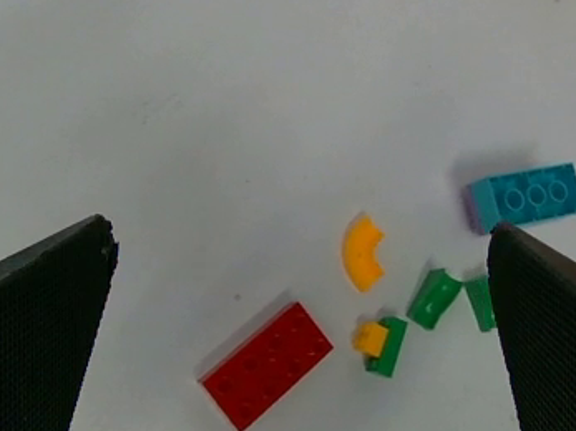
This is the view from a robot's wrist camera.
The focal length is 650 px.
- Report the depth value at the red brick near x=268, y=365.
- About 338 mm
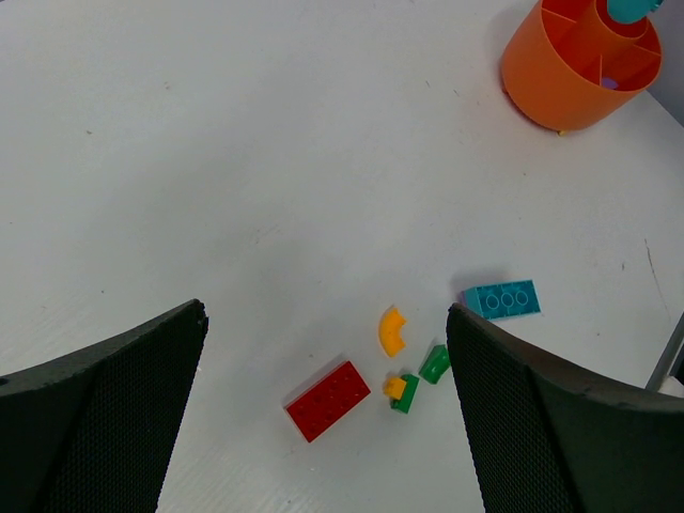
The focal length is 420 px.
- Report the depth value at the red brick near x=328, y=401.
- About 330 mm
